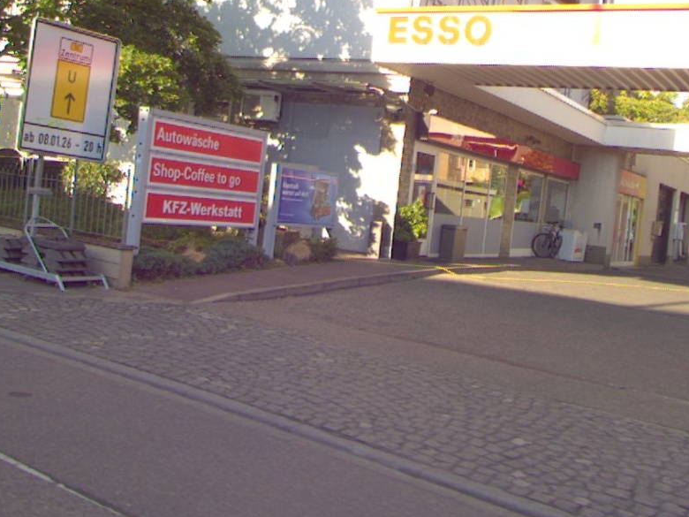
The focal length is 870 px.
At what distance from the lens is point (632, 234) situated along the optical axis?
29431 millimetres

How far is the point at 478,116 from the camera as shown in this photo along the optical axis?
64.4 feet

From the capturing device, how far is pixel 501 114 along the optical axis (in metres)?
20.8

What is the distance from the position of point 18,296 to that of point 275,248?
18.7 feet

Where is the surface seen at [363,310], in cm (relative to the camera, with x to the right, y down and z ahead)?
(25, 64, 1138)

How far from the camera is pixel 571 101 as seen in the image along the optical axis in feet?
84.2

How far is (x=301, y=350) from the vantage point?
26.9 feet

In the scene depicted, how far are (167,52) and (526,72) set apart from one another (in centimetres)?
622

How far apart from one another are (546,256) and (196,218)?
1426 cm

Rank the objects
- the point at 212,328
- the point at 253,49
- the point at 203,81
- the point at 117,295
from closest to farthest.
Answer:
the point at 212,328
the point at 117,295
the point at 203,81
the point at 253,49

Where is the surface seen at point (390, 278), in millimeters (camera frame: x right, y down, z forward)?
(748, 305, 14191)

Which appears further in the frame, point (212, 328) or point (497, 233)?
point (497, 233)

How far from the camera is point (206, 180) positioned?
12.2 meters

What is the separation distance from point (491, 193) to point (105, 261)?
12969 millimetres

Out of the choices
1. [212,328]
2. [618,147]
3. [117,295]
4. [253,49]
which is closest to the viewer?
[212,328]

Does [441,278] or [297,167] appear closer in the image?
[441,278]

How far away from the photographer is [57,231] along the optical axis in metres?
12.3

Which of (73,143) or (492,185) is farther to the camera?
(492,185)

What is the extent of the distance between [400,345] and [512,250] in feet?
45.9

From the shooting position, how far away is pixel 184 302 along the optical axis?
10132 millimetres

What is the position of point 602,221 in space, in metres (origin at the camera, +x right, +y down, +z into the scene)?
(7.81, -1.09, 26.42)

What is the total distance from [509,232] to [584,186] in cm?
566

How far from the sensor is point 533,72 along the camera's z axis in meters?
14.4
